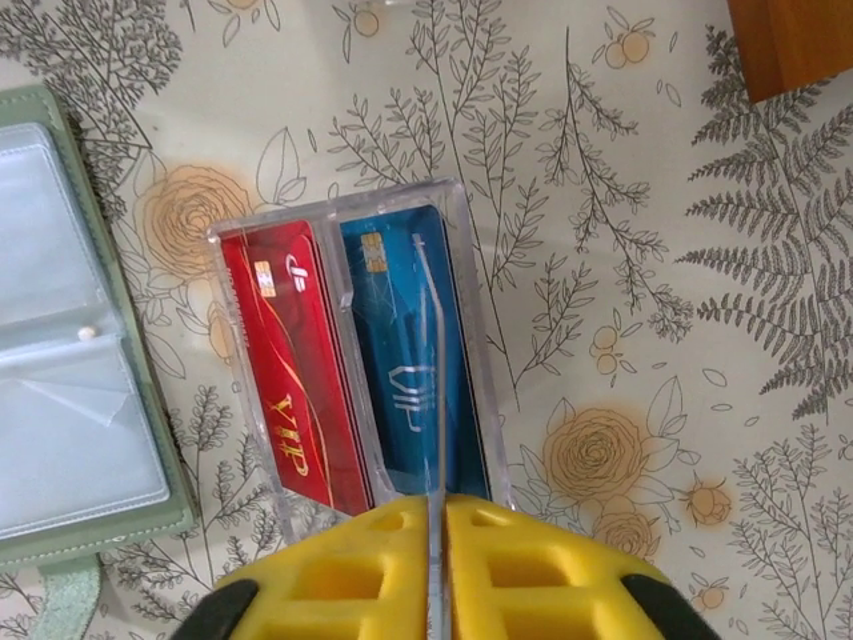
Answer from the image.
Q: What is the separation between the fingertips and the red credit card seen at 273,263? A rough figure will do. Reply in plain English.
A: The gap from the gripper tips to the red credit card seen at 273,263 is around 9 cm.
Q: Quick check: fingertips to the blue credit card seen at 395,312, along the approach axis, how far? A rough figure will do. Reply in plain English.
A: The approach-axis offset between the TCP and the blue credit card seen at 395,312 is 6 cm.
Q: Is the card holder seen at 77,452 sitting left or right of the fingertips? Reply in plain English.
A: Measured against the claw, the card holder seen at 77,452 lies left.
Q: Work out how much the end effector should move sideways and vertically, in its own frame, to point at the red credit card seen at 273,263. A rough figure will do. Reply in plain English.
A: The alignment correction needed for the red credit card seen at 273,263 in the gripper's frame is 5 cm left and 2 cm up.
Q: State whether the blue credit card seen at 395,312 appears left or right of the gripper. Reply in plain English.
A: Compared with the jaws, the blue credit card seen at 395,312 is off to the left.
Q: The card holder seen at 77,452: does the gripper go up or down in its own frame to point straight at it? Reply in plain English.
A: In the gripper frame, the vertical direction toward the card holder seen at 77,452 is down.
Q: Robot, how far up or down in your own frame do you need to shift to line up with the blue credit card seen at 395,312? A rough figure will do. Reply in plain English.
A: To bring the jaws onto the blue credit card seen at 395,312 vertically in the wrist view, the gripper should travel 1 cm up.
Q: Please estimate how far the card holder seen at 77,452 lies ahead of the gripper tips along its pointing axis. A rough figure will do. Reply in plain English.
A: Along the gripper's pointing direction, the card holder seen at 77,452 lies ahead of the fingertips by 8 cm.
